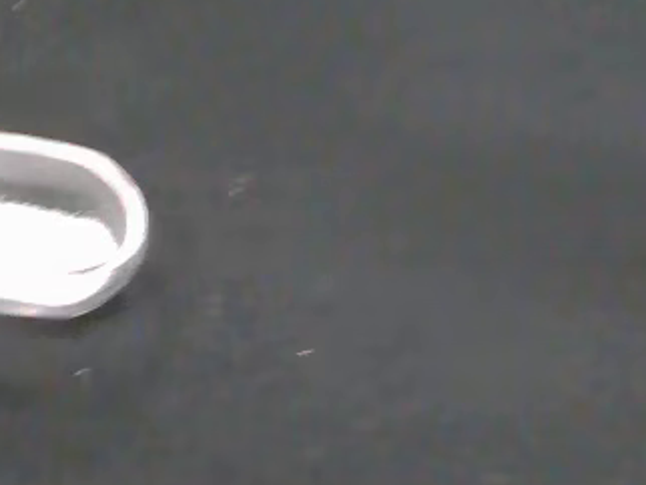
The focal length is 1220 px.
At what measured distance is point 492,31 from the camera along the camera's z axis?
32.0cm

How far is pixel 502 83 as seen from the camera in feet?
1.008

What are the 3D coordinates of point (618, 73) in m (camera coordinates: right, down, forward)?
(0.075, -0.043, 0.312)

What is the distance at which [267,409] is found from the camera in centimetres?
24.2

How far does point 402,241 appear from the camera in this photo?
0.272 metres

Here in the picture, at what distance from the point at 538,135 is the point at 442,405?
0.082 m

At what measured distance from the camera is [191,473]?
0.760ft

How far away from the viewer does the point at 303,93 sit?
30.3 cm

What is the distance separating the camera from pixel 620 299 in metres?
0.266

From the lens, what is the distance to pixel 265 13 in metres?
0.322

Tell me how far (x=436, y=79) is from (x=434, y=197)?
4.0 centimetres

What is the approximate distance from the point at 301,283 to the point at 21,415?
2.56 inches

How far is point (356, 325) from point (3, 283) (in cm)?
7.3

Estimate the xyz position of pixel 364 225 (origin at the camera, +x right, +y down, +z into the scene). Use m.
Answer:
(0.009, -0.004, 0.275)

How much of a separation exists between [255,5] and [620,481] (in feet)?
0.520

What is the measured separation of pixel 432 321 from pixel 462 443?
0.030m

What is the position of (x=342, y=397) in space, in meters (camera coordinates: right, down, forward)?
(0.004, 0.031, 0.245)

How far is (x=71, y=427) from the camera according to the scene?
23.7 cm

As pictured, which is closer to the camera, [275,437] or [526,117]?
[275,437]
